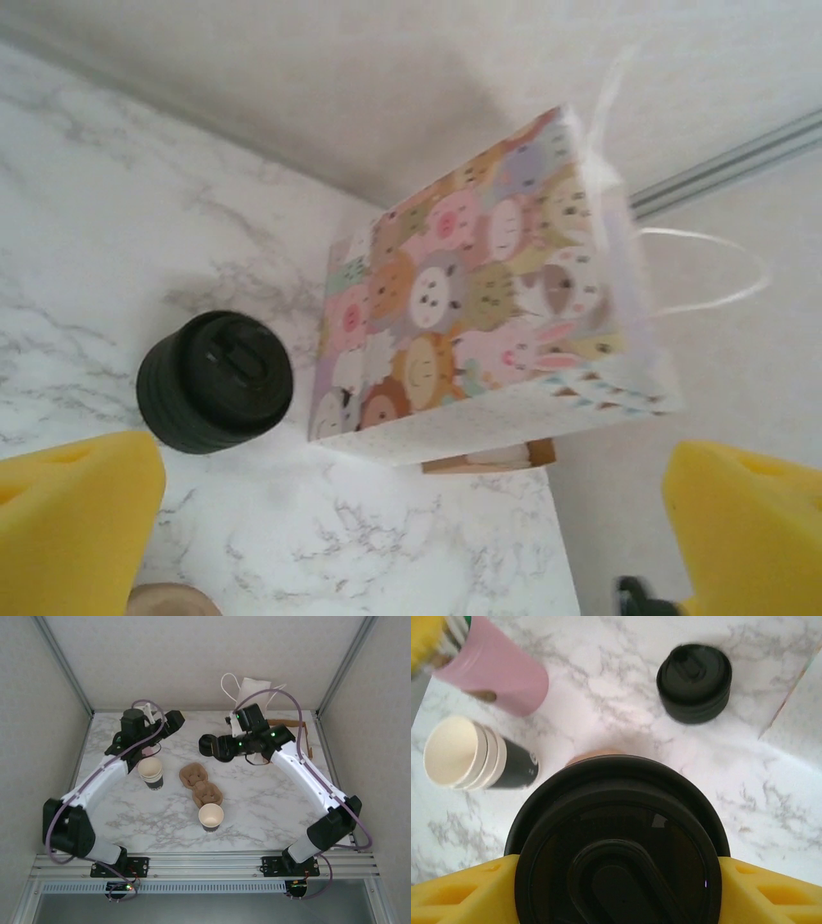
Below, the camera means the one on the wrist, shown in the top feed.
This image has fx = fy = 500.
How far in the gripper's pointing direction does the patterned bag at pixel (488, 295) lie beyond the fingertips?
Approx. 236 millimetres.
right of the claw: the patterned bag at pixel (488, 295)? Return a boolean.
True
